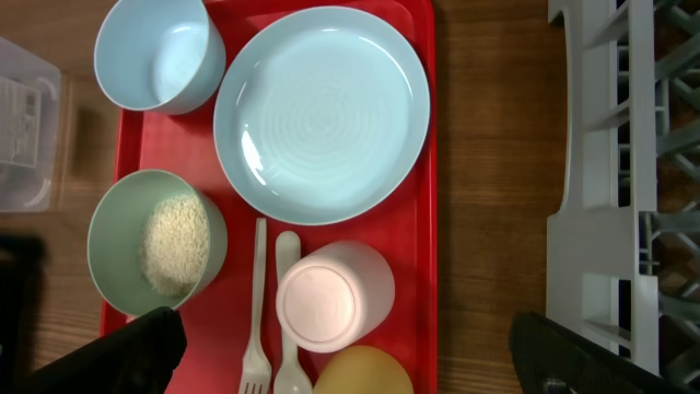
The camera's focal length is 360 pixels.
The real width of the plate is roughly 7.3 in.
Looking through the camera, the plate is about 12.2 in away.
